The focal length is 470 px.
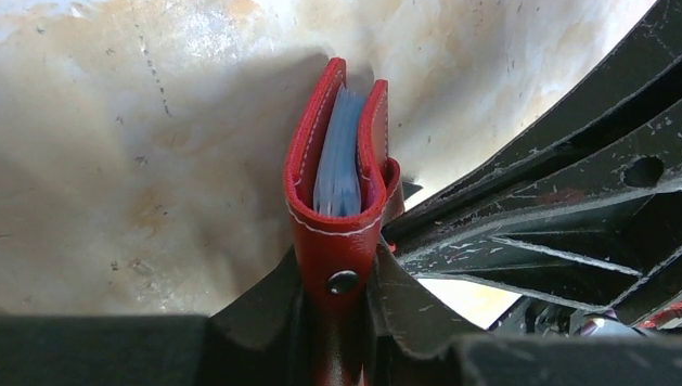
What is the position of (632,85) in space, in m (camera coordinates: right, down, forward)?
(0.080, -0.030, 0.127)

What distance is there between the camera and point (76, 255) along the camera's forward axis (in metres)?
0.121

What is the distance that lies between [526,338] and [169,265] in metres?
0.125

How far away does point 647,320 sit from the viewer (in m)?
0.155

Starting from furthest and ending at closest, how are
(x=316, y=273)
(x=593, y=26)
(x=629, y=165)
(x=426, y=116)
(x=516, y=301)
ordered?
(x=516, y=301) → (x=593, y=26) → (x=426, y=116) → (x=629, y=165) → (x=316, y=273)

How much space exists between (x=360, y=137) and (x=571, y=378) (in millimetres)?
90

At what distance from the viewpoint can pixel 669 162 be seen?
0.377ft

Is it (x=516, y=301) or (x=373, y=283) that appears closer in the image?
(x=373, y=283)

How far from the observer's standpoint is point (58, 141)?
0.350 feet

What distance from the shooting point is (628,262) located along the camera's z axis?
0.147m

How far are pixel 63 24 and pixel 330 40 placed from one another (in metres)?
0.071

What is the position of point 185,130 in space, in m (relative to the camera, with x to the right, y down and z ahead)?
(-0.041, -0.017, 0.125)

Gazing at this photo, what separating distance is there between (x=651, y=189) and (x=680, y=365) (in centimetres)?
10.4

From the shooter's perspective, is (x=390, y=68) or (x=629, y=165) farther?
(x=390, y=68)

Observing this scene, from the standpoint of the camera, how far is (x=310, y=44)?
0.448ft

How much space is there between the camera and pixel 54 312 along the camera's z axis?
0.124 metres

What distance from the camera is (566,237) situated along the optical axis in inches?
5.91

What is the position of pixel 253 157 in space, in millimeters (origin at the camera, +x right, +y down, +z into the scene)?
(-27, -11, 141)

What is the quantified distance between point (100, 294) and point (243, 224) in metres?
0.045

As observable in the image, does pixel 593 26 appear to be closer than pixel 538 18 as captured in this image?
No

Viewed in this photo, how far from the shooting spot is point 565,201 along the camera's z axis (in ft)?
0.428

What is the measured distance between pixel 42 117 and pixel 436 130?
0.446ft

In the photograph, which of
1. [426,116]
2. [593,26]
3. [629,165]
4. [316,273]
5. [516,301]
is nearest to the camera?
[316,273]
